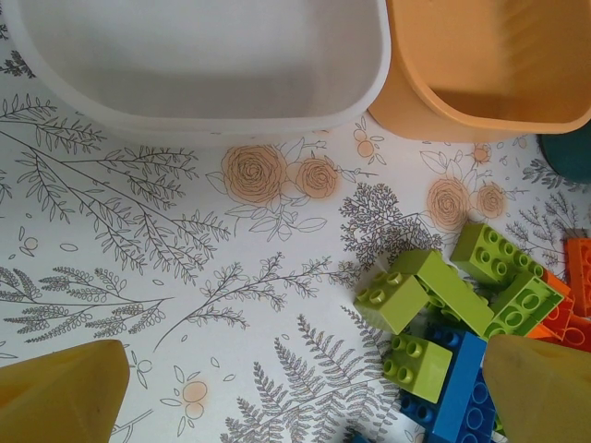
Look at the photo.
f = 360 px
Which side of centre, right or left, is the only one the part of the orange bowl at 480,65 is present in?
right
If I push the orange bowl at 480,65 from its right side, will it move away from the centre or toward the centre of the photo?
toward the centre
